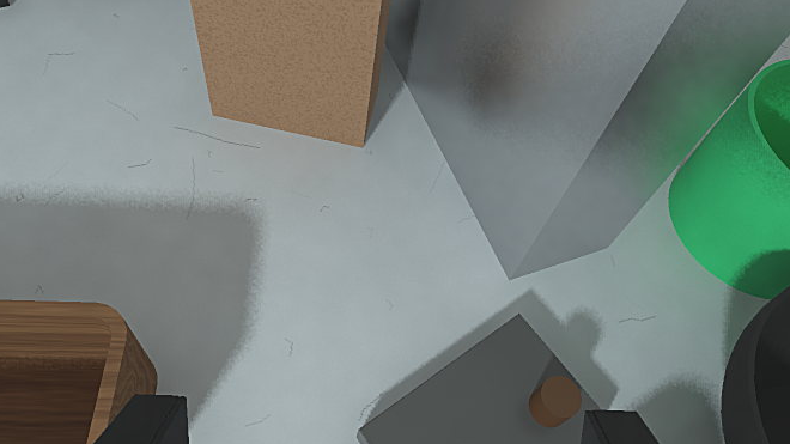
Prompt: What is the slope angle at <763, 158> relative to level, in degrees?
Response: 89

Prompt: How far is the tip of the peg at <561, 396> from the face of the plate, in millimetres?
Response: 16

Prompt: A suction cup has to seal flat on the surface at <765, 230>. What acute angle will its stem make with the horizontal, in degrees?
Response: 1

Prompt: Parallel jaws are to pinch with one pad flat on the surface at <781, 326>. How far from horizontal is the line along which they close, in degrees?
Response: 27

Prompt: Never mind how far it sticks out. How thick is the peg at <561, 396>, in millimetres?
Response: 16

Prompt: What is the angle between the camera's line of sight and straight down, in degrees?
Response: 32

